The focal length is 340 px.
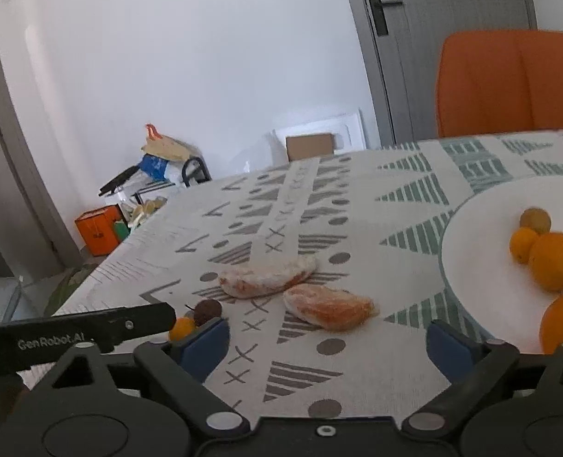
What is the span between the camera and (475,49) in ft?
1.846

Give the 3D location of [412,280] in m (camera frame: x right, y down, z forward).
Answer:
(0.092, 0.037, 0.231)

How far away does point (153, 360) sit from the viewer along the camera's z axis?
0.260ft

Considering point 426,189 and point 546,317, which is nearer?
point 546,317

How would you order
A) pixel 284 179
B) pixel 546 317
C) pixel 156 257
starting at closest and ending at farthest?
pixel 546 317
pixel 156 257
pixel 284 179

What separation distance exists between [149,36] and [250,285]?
1.914 meters

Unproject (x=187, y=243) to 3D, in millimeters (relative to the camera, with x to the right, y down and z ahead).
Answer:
(-113, 17, 400)

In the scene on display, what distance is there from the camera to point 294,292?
23.8 centimetres

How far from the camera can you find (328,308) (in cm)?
21.5

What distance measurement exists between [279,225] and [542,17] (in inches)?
63.19

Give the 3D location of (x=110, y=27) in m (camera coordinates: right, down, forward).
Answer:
(-1.073, -1.202, 1.637)

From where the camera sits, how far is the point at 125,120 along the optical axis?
6.373 feet

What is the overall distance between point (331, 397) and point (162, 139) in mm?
1946

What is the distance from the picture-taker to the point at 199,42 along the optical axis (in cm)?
158.8

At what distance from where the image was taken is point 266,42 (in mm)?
1514

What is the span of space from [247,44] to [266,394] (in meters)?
1.700

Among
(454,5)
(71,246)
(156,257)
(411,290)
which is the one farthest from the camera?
(71,246)

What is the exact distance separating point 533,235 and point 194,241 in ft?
1.119

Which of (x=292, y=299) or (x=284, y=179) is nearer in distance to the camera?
(x=292, y=299)

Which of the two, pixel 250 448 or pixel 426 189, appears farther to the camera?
pixel 426 189

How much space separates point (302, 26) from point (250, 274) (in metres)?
1.526

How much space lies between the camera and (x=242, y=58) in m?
1.588

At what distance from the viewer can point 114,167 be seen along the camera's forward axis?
2.146 metres
